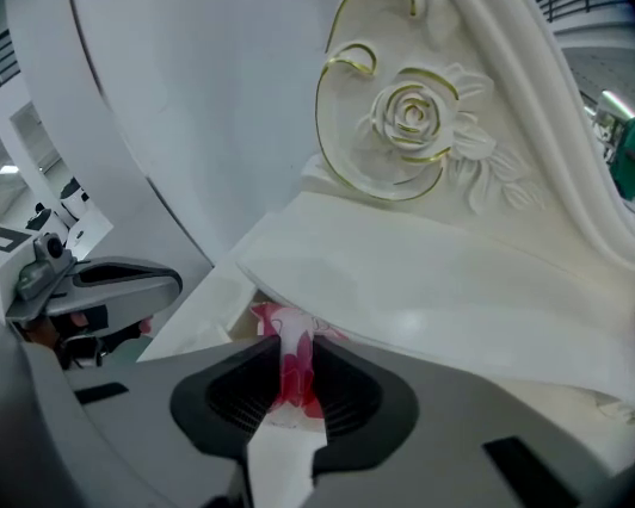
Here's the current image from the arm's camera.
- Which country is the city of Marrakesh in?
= Marrakesh is in Morocco.
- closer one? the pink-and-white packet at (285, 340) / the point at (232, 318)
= pink-and-white packet
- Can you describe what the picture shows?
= A close-up view from a gripper shows its two black fingers at a pink-and-white item, with decorated white furniture behind and a similar gray device at the left.
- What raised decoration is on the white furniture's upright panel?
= A carved flower with leaves and gold-colored trim
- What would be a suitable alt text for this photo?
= A gripper with black fingertips reaches toward a small packet beside ornate white furniture.
